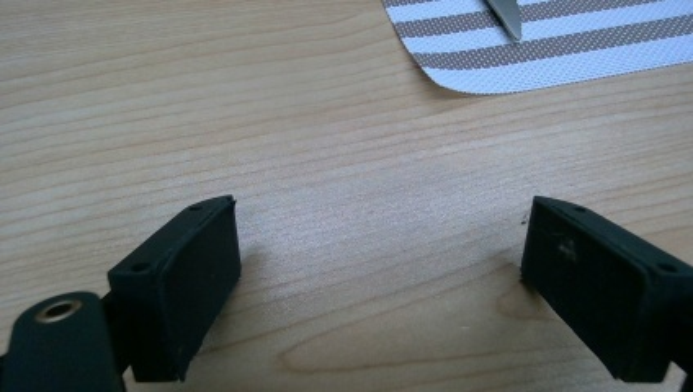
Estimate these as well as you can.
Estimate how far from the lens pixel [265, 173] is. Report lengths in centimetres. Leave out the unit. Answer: 11.6
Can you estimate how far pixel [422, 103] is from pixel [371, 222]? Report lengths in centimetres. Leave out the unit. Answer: 5.2
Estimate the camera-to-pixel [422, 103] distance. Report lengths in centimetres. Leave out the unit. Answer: 13.1
